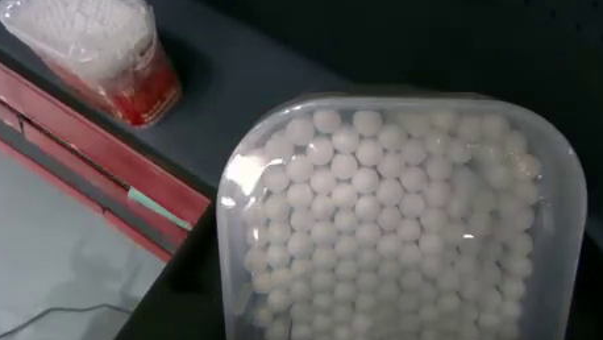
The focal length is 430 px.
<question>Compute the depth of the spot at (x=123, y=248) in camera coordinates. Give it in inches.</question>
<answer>51.2 in</answer>
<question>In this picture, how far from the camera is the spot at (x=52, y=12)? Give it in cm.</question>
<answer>29.7 cm</answer>
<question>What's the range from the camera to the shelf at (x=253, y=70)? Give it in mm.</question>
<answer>366 mm</answer>
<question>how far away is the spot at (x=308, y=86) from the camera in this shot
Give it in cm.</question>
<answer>35.6 cm</answer>
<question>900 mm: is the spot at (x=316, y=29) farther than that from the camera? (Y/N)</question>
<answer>N</answer>
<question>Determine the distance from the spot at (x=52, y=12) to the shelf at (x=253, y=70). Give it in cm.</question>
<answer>13.9 cm</answer>
